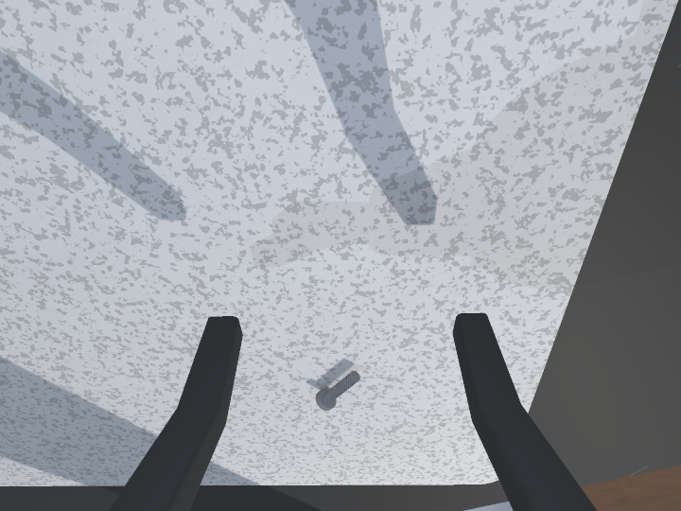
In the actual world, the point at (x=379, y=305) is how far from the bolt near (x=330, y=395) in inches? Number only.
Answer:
2.2
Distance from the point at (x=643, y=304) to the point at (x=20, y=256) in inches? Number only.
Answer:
8.9
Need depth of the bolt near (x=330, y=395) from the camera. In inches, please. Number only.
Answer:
8.1
